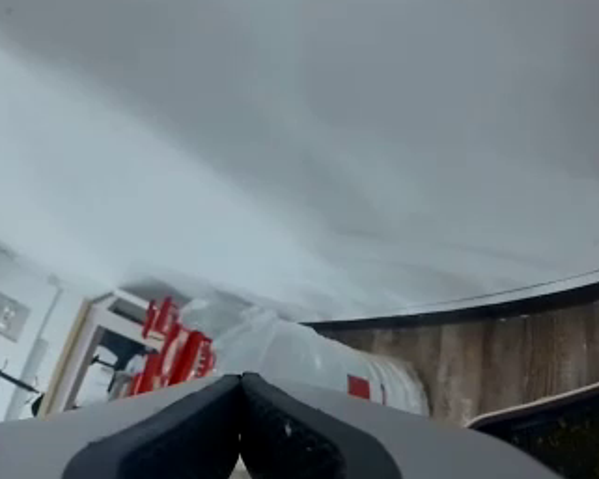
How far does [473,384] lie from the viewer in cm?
45.6

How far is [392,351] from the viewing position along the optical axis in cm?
64.7

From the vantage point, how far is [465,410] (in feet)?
1.446

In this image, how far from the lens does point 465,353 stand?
0.499 meters

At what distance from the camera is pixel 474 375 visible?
46.2 centimetres
